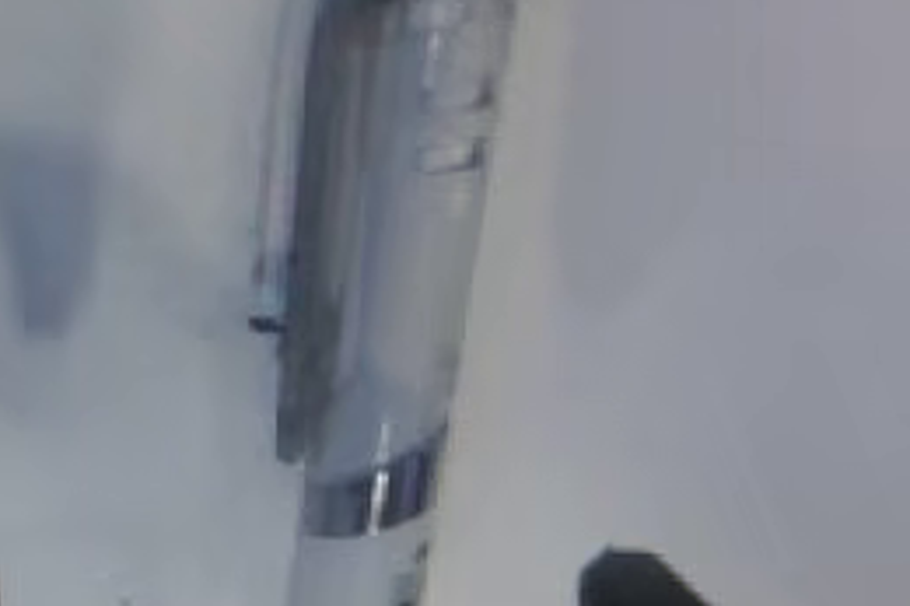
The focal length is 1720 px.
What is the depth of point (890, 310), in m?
0.148
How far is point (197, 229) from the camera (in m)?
0.145
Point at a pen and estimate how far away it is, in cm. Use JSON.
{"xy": [407, 47], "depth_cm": 13.2}
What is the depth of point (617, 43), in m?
0.140
